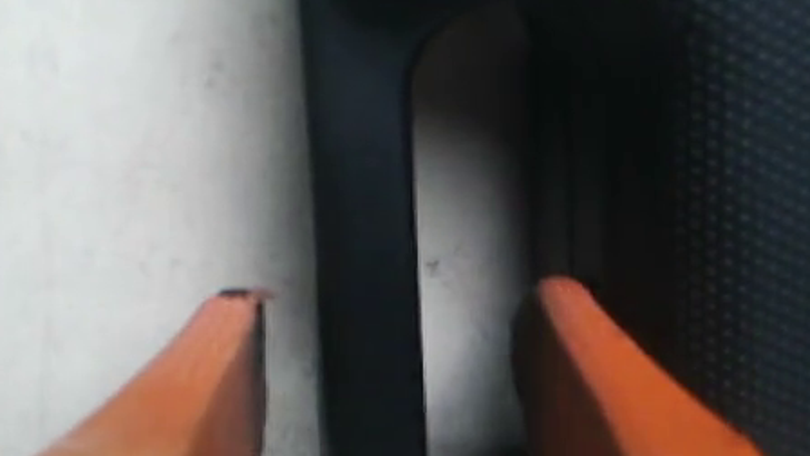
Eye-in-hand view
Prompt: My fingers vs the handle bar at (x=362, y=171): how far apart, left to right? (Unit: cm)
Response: left 0.5 centimeters

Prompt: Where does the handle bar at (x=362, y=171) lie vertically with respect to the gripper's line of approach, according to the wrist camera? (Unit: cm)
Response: up 2.5 centimeters

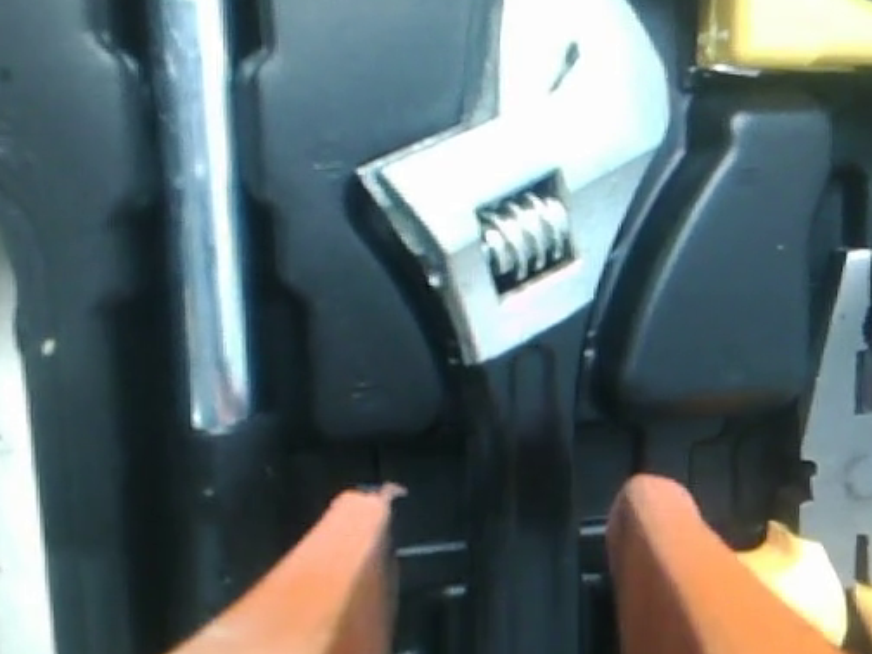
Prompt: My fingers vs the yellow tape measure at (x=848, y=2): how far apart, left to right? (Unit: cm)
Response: right 5.2 centimeters

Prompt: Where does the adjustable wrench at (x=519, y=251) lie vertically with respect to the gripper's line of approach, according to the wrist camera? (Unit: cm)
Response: up 3.6 centimeters

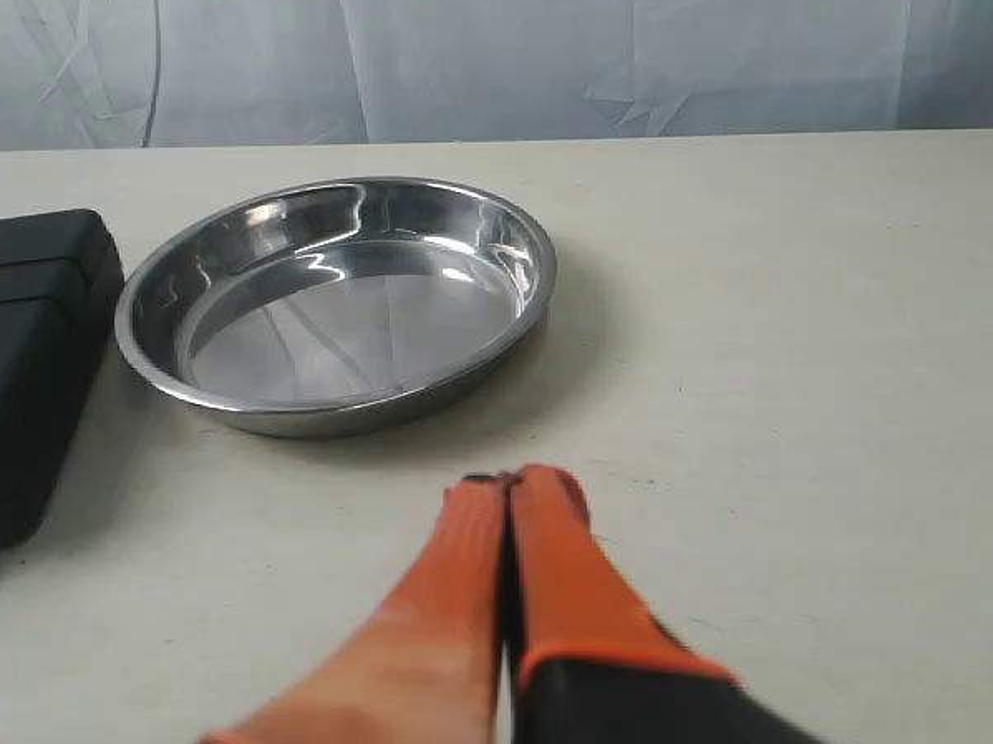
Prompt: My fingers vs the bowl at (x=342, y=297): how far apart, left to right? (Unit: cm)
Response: left 10.0 centimeters

